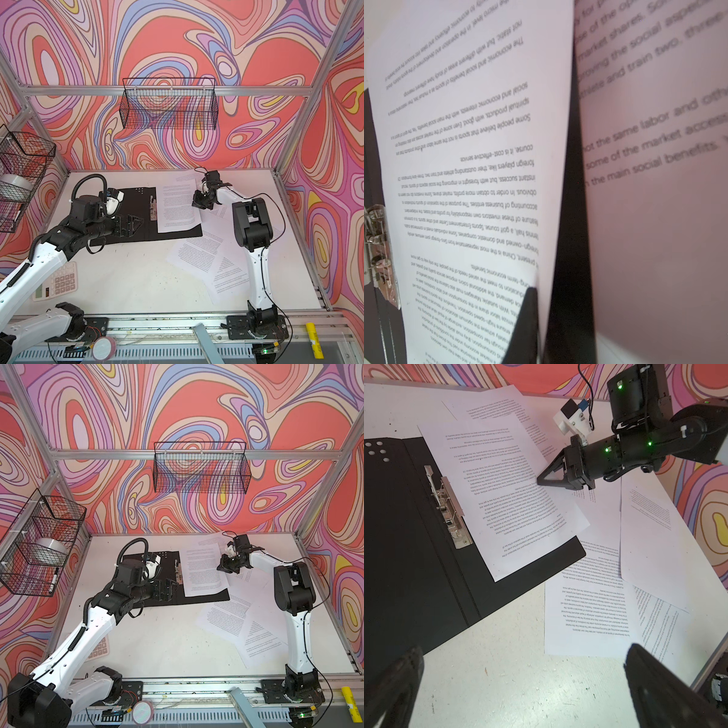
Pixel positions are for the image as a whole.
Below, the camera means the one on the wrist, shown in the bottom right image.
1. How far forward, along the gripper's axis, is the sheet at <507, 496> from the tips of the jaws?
31.8 centimeters
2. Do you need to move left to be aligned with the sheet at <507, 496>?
Yes
